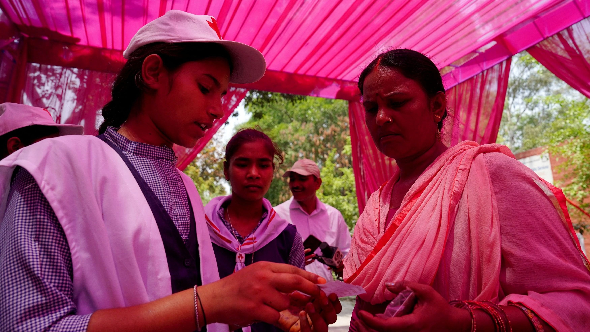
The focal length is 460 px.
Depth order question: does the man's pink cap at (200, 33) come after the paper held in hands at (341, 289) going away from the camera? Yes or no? yes
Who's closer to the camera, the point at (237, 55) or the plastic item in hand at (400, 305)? the plastic item in hand at (400, 305)
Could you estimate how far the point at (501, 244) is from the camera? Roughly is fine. 88 cm
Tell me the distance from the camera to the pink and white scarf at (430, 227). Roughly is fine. 92 cm
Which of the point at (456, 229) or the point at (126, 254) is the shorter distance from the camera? the point at (126, 254)
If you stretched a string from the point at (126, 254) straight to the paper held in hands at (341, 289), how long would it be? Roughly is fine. 37 cm
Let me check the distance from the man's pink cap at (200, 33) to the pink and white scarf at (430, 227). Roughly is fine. 61 cm
